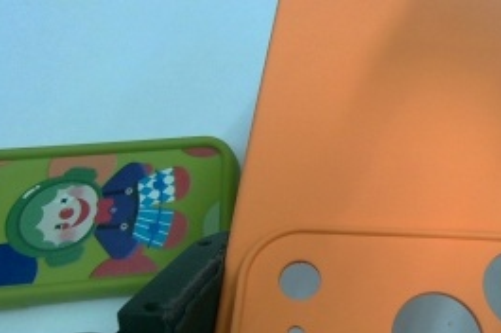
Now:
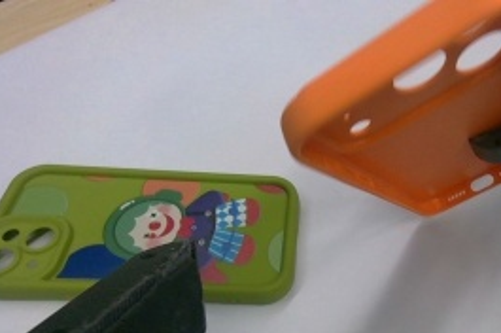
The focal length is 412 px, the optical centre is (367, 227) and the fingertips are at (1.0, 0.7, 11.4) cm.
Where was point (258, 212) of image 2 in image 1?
[188, 183]
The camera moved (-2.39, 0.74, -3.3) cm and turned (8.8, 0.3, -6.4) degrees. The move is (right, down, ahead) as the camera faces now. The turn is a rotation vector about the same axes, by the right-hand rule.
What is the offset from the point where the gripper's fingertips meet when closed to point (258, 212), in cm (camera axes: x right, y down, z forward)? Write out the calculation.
Same point in image 1: (188, 183)
Lens distortion: small
Corrected for the turn = (188, 183) rotated by (-8.8, -0.3, 6.4) degrees = (189, 227)
Parallax in x = 189 - 258 = -69 px
Pixels from centre = 189 - 367 = -178 px
Depth = (focal length * move right - pixels from centre * move ahead) / parallax = (412 * (-2.39) - (-178) * (-3.3)) / (-69) = (-984.68 - 587.4) / (-69) = -1572.08 / (-69) = 22.8 cm
Right of the camera = (x - centre x) * depth / focal length = (258 - 367) * 22.8 / 412 = -6.0 cm
Down from the camera = (y - centre y) * depth / focal length = (212 - 227) * 22.8 / 412 = -0.8 cm
From the fingertips = (right, down, depth) - fingertips = (-6.0, -0.8, 22.8) - (1.0, 0.7, 11.4) = (-7.0, -1.5, 11.4) cm
If I closed now, would that point be between the fingertips? no
